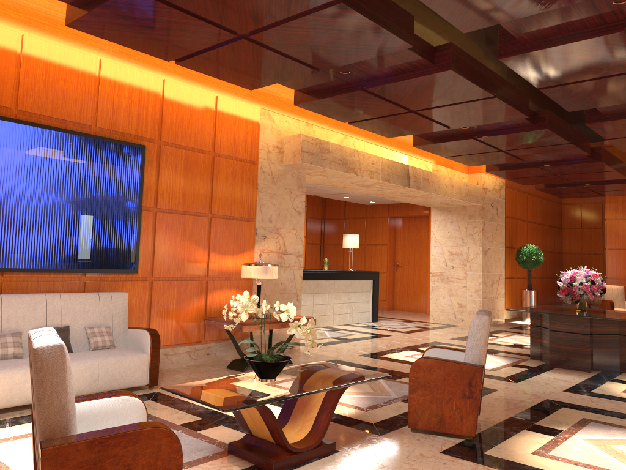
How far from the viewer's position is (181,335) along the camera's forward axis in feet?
21.4

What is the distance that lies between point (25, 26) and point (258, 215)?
142 inches

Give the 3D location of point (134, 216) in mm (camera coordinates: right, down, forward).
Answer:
(-1996, 34, 6067)

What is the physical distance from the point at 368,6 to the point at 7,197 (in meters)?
3.71

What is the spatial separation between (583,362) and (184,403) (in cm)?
525

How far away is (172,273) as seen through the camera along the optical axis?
648 centimetres

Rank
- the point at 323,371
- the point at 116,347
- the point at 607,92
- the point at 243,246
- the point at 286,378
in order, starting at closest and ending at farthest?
the point at 286,378
the point at 323,371
the point at 116,347
the point at 607,92
the point at 243,246

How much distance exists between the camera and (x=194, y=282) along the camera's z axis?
6.71 meters

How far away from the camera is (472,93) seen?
6126mm

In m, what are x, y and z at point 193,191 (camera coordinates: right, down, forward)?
(-1.49, -0.27, 6.74)

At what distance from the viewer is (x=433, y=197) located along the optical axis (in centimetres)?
1135

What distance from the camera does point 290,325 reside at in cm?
358

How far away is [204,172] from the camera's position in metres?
6.88

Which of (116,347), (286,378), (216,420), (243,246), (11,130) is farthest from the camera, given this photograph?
(243,246)

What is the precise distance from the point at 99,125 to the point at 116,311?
199 cm

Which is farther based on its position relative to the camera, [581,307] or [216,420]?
[581,307]

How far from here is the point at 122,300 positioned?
568 cm

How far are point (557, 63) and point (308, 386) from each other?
3.82m

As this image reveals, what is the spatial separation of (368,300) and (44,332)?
33.5 ft

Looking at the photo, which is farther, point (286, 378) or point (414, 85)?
point (414, 85)

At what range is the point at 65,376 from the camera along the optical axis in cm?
226

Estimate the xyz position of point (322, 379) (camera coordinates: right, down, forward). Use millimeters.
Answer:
(68, 1188, 3872)

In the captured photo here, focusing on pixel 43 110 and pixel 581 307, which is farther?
pixel 581 307
